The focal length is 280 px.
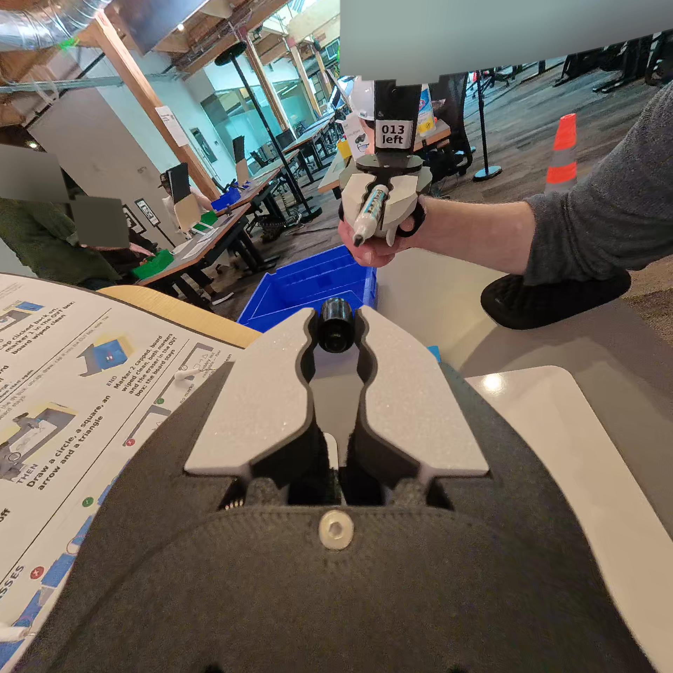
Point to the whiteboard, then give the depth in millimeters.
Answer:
(568, 437), 309 millimeters

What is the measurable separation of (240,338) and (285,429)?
309mm

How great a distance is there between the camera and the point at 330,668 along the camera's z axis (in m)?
0.04

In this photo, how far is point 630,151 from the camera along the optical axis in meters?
0.29

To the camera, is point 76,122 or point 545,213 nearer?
point 545,213

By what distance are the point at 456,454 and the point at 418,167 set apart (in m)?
0.31

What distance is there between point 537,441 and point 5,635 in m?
0.45

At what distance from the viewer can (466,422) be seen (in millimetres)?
73

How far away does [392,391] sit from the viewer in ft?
0.27

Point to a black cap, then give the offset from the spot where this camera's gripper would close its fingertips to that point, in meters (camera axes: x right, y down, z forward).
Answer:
(335, 329), offset (-0.001, 0.007, -0.019)

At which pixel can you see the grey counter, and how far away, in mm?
(582, 346), 373 mm

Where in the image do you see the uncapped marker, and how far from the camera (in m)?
(369, 215), 0.219 m

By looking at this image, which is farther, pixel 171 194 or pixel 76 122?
pixel 76 122

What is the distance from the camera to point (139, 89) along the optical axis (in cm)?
338.4

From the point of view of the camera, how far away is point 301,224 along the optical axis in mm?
4172

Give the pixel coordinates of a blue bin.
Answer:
[309,287]

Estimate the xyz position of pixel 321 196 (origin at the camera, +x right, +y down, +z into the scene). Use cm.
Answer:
(-25.9, -238.5, 479.8)

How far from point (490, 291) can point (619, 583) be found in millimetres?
386

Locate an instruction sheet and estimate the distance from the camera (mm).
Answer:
(73,382), 261 mm

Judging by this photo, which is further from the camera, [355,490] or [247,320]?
[247,320]

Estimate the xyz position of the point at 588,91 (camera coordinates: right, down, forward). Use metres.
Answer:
(2.712, -2.633, 3.036)

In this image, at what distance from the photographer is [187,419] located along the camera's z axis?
74mm

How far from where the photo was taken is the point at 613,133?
2207 millimetres
